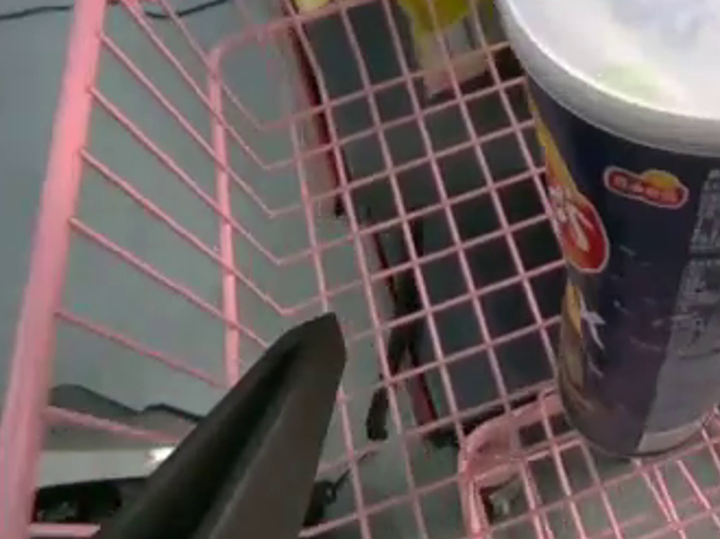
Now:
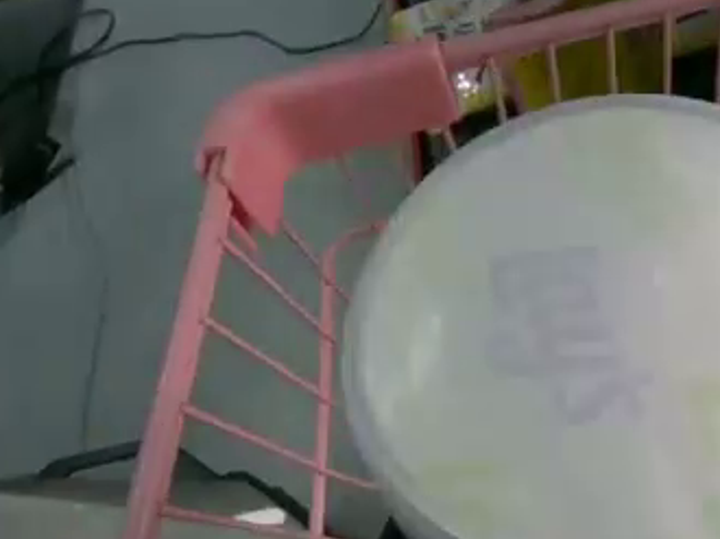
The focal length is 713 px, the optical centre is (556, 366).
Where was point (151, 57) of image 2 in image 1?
[3, 34]
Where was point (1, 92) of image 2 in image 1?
out of view
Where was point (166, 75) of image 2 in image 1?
[23, 50]
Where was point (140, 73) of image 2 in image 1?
out of view
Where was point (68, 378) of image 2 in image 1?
out of view
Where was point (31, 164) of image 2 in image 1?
out of view
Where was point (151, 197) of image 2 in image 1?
[25, 173]
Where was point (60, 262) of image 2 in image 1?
out of view
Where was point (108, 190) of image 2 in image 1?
out of view
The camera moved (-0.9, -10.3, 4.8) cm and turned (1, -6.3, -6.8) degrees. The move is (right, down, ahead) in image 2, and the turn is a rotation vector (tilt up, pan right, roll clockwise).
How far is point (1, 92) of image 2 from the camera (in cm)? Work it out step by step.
In image 1: out of view, so can't triangulate
Depth ≈ 142.2 cm
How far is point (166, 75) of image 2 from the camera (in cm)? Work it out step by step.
In image 1: (23, 50)
Lens distortion: small
With the camera's turn undone = (23, 50) rotated by (-1, 6.3, 6.8) degrees = (176, 34)
Disparity in y = 34 − 75 = -41 px
Pixels from centre = 34 − 366 = -332 px
Depth = (focal length × move down − pixels from centre × move ahead) ÷ disparity = (713 × (-10.3) − (-332) × 4.8) ÷ (-41) = (-7343.9 − (-1593.6)) ÷ (-41) = -5750.3 ÷ (-41) = 140.3 cm
